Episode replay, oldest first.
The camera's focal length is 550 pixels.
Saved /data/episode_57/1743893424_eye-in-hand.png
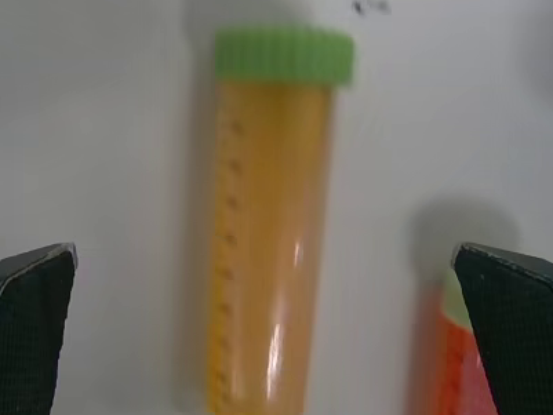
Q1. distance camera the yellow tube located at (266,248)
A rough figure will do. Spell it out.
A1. One hundred thirty-six millimetres

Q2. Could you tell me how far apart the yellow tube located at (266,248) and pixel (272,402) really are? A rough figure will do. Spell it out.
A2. Forty-two millimetres

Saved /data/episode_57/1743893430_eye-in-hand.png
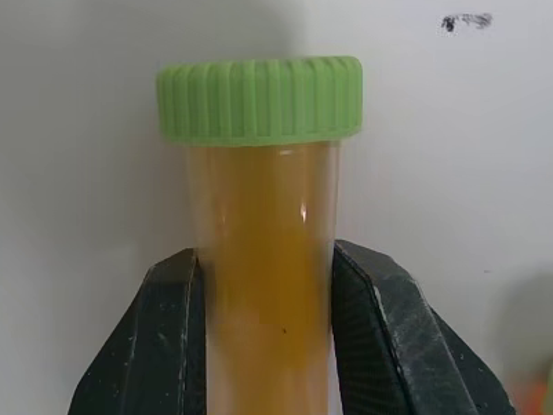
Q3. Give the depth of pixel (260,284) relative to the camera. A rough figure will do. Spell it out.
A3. Eighty-five millimetres

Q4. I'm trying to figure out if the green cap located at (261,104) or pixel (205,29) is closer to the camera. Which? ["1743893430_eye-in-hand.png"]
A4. The green cap located at (261,104)

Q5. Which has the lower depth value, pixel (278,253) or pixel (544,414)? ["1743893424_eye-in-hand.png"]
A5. Pixel (544,414)

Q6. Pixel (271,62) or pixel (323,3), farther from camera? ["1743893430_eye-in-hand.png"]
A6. Pixel (323,3)

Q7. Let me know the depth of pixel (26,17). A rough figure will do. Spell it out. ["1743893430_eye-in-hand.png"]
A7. Ninety-two millimetres

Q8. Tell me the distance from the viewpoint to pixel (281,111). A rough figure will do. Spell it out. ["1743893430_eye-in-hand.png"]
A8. Seventy-five millimetres

